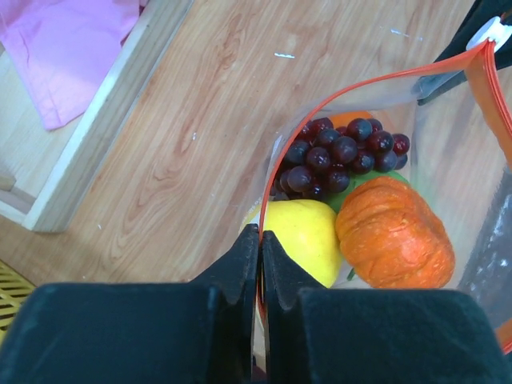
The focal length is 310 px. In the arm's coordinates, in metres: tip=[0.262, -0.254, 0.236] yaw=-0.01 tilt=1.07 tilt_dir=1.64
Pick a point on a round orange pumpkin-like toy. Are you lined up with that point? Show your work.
Round orange pumpkin-like toy: at (395, 243)
Where the gripper would land if lowered vertically: (286, 247)
Gap right in the image ≈ 0.071 m
Gap up in the image ≈ -0.002 m
Image right, in the arm's axes = (cos(yaw), sin(yaw)) = (cos(-0.01), sin(-0.01)) = (1.000, -0.010)
Image up, in the arm's axes = (-sin(yaw), cos(yaw)) = (0.010, 1.000)
Move = gap right × image right + gap up × image up = 0.071 × (1.000, -0.010) + (-0.002) × (0.010, 1.000) = (0.071, -0.003) m
Goal = tip + move = (0.262, -0.254) + (0.071, -0.003) = (0.333, -0.257) m
Distance to move = √(0.071² + (-0.003)²) = 0.071 m
Lined up (within 0.02 m)? 0.071 ≥ 0.02, so no
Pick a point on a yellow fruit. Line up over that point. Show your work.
Yellow fruit: at (301, 223)
Where the gripper would land if lowered vertically: (286, 247)
Gap right in the image ≈ 0.019 m
Gap up in the image ≈ 0.011 m
Image right, in the arm's axes = (cos(yaw), sin(yaw)) = (cos(-0.01), sin(-0.01)) = (1.000, -0.010)
Image up, in the arm's axes = (-sin(yaw), cos(yaw)) = (0.010, 1.000)
Move = gap right × image right + gap up × image up = 0.019 × (1.000, -0.010) + 0.011 × (0.010, 1.000) = (0.019, 0.011) m
Goal = tip + move = (0.262, -0.254) + (0.019, 0.011) = (0.281, -0.243) m
Distance to move = √(0.019² + 0.011²) = 0.022 m
Lined up to begin with (within 0.02 m)? 0.022 ≥ 0.02, so no
